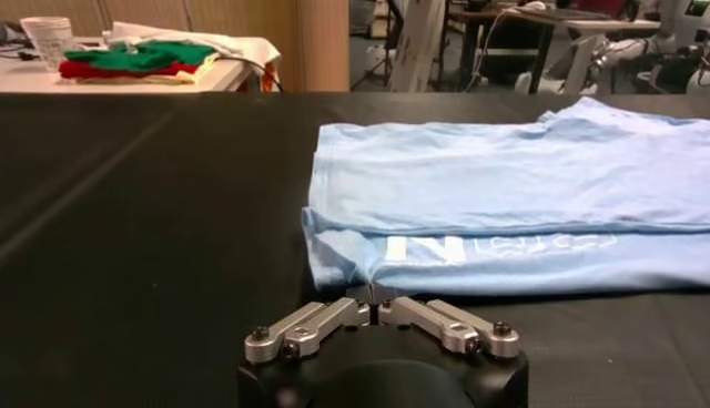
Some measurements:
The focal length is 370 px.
In camera coordinates, the surface at [262, 256] has a depth of 28 centimetres.
From the lens, the surface at [50, 187] is about 36 centimetres away.
Along the camera's viewing axis, the surface at [588, 242] is 28 centimetres out.
Judging by eye, the surface at [346, 224] is 29 centimetres from the camera.
Seen from the camera, the surface at [68, 94] lies at a depth of 60 centimetres.
The distance separating the surface at [262, 256] and the surface at [68, 94] is roughly 56 centimetres.
Looking at the surface at [267, 72] and the surface at [598, 202], what sits nearer the lens is the surface at [598, 202].
The segment joining the surface at [598, 202] and the surface at [50, 187] has a length of 53 centimetres.
